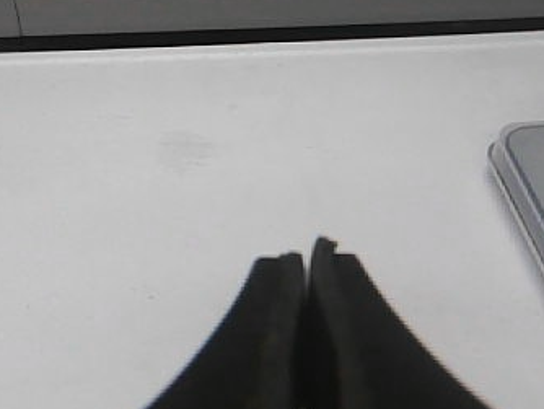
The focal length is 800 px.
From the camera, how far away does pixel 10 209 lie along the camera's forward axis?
1.655ft

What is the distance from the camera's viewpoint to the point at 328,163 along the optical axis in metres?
0.543

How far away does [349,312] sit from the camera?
0.102 m

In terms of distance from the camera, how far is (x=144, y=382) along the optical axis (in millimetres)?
418

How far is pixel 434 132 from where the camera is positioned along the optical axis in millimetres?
569

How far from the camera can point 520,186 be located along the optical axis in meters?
0.483

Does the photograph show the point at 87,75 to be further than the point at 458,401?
Yes

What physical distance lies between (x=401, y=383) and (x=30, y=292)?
0.405m

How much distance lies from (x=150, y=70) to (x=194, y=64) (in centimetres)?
3.5

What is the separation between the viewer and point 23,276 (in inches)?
18.35

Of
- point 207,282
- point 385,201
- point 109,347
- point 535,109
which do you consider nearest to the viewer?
point 109,347

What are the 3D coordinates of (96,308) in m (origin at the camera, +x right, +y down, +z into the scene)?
(-0.096, 0.056, 0.451)

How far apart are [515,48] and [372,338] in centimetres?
60.5

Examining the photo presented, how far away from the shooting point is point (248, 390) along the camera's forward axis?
0.272 ft

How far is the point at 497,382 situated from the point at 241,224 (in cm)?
17.5

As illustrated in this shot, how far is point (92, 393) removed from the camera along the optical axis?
0.413m

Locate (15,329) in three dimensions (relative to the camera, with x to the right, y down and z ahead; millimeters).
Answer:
(-135, 65, 440)

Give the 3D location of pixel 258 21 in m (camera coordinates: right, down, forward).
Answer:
(-0.012, -0.149, 0.642)

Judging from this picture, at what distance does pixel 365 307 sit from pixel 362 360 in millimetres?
15

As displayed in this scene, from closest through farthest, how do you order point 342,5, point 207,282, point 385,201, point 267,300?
1. point 267,300
2. point 207,282
3. point 385,201
4. point 342,5

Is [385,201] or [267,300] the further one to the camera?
[385,201]

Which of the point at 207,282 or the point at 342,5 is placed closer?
the point at 207,282

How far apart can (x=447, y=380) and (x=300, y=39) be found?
0.595m
